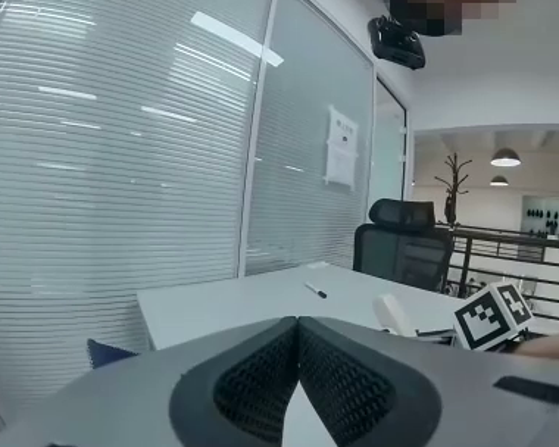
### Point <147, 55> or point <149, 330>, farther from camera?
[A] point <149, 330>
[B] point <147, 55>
B

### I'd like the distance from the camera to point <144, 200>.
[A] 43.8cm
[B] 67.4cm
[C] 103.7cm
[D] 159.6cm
B

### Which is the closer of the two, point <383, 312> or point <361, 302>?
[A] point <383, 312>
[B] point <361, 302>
A

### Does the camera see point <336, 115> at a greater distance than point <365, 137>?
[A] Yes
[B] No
B

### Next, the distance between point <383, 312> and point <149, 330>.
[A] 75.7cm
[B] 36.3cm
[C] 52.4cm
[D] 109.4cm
C

